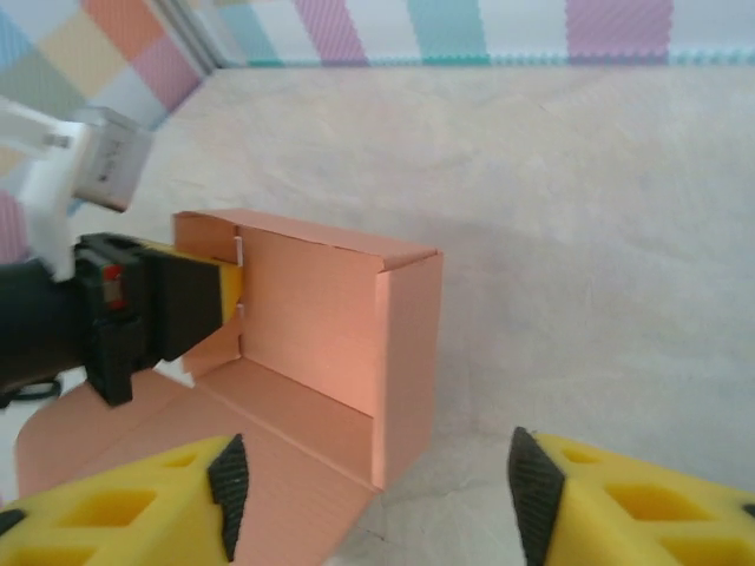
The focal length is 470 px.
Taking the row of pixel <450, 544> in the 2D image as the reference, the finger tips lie above it.
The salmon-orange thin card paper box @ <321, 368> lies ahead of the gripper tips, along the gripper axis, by 0.148 m.
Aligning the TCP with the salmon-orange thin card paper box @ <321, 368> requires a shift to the left.
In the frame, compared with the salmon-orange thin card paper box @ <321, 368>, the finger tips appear lower.
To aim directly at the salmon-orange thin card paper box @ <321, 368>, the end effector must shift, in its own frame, down.
